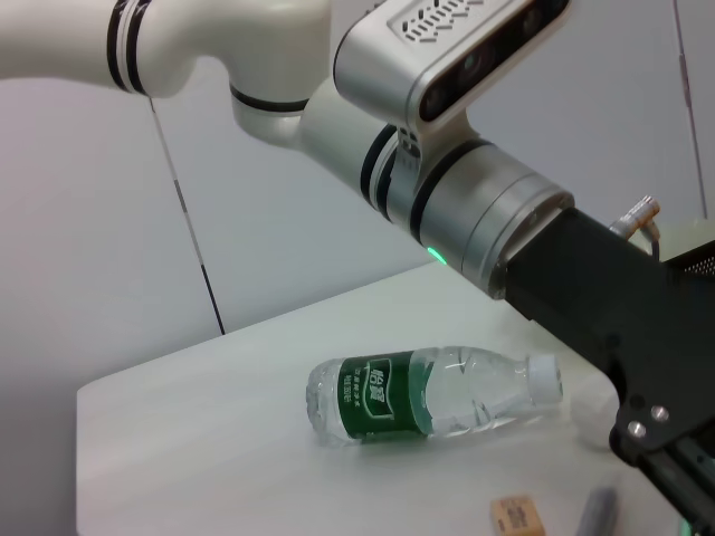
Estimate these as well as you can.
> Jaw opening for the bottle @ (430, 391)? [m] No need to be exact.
0.06m
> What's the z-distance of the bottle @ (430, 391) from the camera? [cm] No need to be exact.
45cm
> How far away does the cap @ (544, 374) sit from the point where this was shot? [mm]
441mm
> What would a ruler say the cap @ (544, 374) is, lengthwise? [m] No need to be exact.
0.03m
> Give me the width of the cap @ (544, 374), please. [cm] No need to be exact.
2cm
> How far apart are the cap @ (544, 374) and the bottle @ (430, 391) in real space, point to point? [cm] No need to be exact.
7cm
